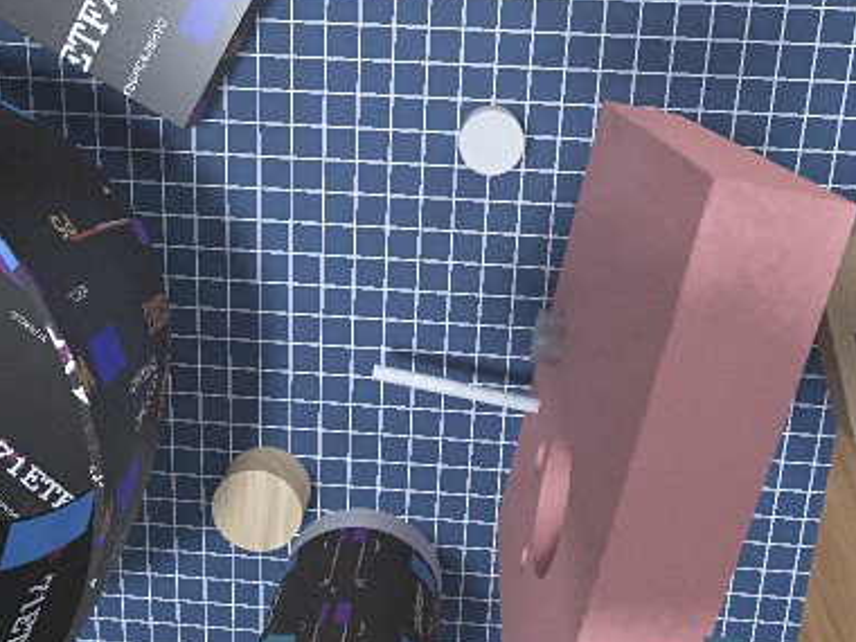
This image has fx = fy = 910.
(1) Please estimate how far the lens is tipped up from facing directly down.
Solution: 19°
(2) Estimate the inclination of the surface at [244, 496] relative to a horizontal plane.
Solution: 0°
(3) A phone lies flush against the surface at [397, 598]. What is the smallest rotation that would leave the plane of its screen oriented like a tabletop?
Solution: 90°
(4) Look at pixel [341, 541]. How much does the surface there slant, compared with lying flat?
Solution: 90°
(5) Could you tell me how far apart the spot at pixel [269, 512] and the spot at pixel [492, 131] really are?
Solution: 18.0 cm
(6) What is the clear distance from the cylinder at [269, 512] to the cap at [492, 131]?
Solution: 14.8 cm
